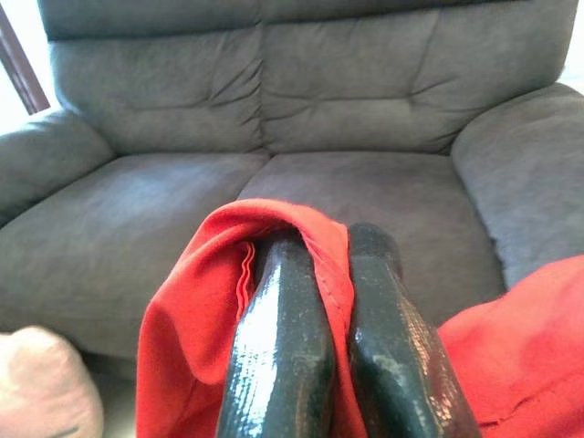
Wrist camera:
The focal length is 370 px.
Quick one: the red fabric located at (196, 302) or the point at (496, 256), which is farther out from the camera?
The point at (496, 256) is deeper.
How do the point at (337, 148) and the point at (348, 280) compare, which is closer to the camera?
The point at (348, 280), it seems.
When you look at this picture and think about how far things are from the camera, which would you say is nearer, the point at (152, 240) or the point at (157, 363)?
The point at (157, 363).
Give the depth of the point at (149, 362) relative to the camera. Report lengths in cm.
It's roughly 8.8cm from the lens.
Looking at this photo, what's the depth of the point at (354, 73)? Report lengths in cm.
The point at (354, 73) sits about 89.2cm away.
